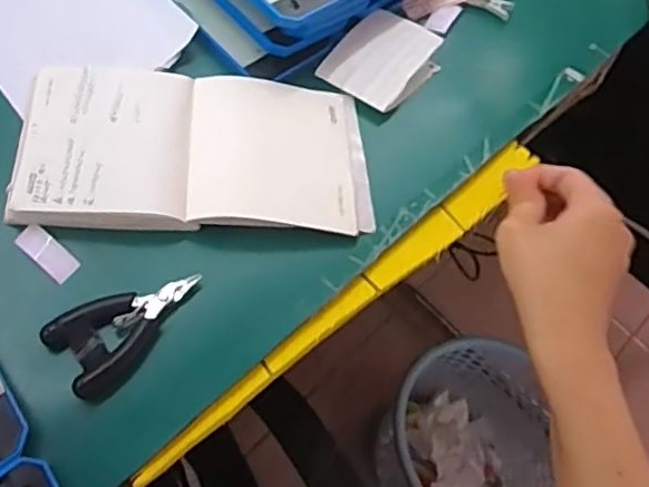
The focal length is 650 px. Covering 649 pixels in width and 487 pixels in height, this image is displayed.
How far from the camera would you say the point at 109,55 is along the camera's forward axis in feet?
1.52

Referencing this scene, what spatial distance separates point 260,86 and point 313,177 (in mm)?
89

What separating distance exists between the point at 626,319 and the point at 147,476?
3.917 feet

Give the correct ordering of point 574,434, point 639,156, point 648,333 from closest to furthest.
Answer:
point 574,434 → point 639,156 → point 648,333

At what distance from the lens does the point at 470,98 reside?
67.7 cm

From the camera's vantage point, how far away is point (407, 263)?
452 millimetres

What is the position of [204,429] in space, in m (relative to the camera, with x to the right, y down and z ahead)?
(-0.070, 0.102, 0.382)

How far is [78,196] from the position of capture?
40.4 cm

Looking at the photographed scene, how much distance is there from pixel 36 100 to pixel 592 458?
402 mm

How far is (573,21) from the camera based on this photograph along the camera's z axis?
0.65 m

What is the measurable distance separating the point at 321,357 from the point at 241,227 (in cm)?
77.5

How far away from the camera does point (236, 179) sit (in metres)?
0.44

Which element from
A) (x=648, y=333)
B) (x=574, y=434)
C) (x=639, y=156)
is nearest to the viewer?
(x=574, y=434)

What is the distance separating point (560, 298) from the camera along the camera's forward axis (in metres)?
0.41

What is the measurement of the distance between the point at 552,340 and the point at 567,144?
551 millimetres

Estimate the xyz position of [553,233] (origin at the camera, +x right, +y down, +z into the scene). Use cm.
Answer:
(13.0, -1.1, 42.2)

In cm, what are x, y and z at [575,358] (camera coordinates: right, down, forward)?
(13.2, 5.7, 40.7)

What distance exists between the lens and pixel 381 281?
443 mm

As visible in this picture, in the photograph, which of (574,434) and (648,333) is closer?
(574,434)

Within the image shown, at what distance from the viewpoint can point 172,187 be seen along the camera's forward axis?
42.8 centimetres

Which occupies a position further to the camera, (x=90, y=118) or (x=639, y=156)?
(x=639, y=156)

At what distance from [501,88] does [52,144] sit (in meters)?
0.45
